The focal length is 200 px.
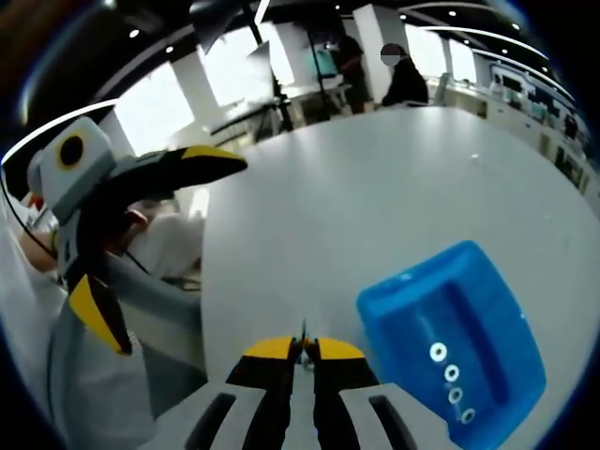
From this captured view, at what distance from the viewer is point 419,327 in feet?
0.475

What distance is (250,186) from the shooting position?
39.2 cm

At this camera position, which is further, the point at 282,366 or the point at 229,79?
the point at 229,79

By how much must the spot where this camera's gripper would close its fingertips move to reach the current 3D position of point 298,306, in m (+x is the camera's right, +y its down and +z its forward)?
(-0.008, 0.007, 0.070)

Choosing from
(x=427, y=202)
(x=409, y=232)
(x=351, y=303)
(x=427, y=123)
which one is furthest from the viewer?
(x=427, y=123)

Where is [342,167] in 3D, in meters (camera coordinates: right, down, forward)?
(0.077, -0.138, 0.358)

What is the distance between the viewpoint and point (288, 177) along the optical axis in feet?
1.237

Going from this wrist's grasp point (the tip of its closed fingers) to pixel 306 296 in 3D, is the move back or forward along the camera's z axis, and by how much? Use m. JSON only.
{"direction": "forward", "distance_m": 0.075}

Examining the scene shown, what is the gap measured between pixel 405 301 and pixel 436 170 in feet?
0.917

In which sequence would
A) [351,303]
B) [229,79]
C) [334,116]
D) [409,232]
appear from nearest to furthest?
[351,303] → [409,232] → [334,116] → [229,79]

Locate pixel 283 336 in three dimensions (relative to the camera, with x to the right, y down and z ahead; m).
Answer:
(-0.018, 0.094, 0.177)

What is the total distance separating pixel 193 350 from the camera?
184 mm

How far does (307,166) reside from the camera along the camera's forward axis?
0.391 meters

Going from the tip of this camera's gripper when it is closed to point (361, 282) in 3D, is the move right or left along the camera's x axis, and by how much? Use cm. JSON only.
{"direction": "right", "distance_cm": 5.7}

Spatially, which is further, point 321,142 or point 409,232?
point 321,142

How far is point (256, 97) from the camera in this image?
25.30 inches

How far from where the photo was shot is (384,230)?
0.234m

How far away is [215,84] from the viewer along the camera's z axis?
2.627m

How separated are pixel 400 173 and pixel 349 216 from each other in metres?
0.144

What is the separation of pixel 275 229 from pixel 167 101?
434.1cm

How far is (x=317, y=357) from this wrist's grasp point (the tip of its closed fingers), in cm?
4.7

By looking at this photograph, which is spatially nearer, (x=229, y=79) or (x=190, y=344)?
(x=190, y=344)

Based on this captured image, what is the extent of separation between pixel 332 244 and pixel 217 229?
0.666 ft

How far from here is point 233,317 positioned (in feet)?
0.661

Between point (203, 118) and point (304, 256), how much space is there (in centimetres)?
416.7

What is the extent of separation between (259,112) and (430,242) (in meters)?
0.642

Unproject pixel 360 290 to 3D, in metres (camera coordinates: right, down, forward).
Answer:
(0.059, 0.052, 0.191)
